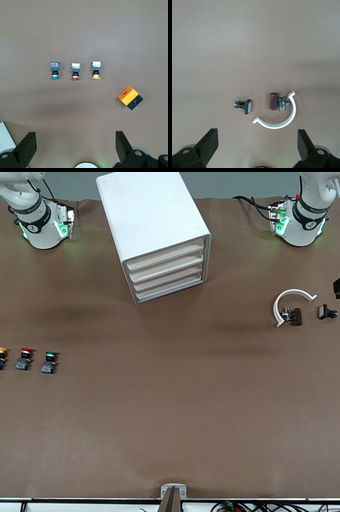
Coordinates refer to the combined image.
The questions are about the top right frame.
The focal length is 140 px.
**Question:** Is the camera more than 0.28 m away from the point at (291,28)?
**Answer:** Yes

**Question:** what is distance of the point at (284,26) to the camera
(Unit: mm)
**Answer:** 446 mm

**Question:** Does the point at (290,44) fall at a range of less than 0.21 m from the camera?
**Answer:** No

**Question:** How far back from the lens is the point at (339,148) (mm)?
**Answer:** 535 mm

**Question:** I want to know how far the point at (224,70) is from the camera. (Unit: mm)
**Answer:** 512 mm

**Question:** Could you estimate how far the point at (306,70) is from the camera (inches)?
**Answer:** 18.6 in

